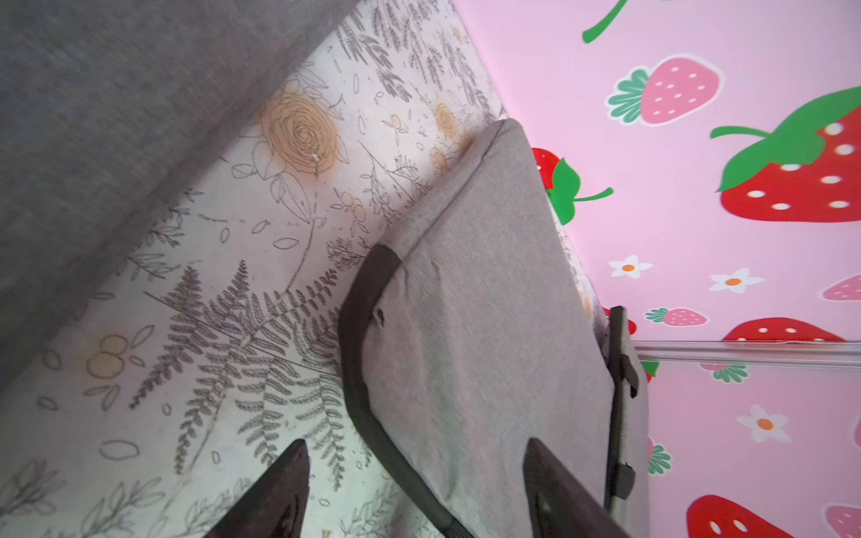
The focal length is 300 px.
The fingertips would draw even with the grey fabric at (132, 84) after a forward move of 0.038 m.
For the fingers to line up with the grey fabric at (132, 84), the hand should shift 0.083 m left.
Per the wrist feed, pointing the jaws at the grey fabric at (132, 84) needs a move up.
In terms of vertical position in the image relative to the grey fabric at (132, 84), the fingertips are further down.
